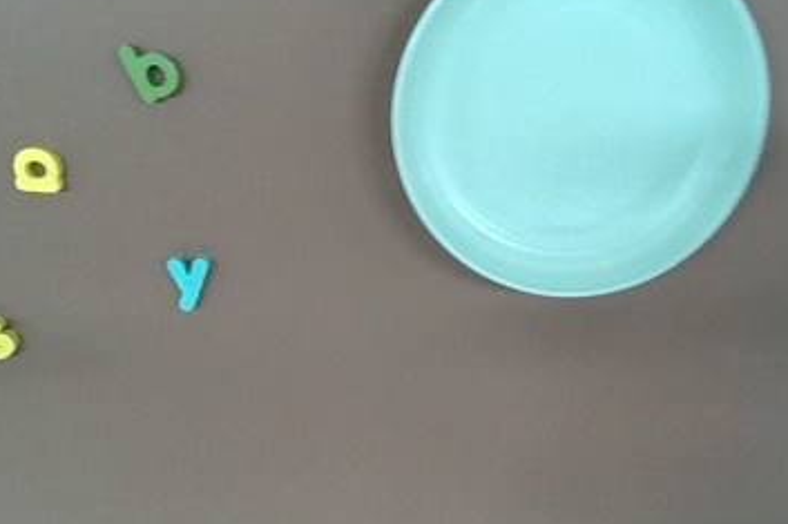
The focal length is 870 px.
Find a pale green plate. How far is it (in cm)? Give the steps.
Pixel: (581, 105)
Edges: (394, 108), (766, 108)
Span in pixels = 766 - 394 = 372 px
Actual span ≈ 19.8 cm
Distance from the camera = focal length × actual span / span in pixels = 870 × 19.8 / 372 = 46.3 cm
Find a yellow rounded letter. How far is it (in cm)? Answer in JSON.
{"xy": [41, 170], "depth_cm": 48.8}
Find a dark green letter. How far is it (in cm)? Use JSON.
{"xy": [150, 72], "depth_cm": 46.8}
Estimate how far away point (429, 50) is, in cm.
45.1
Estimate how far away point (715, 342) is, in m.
0.535
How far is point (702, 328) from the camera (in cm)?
53.1
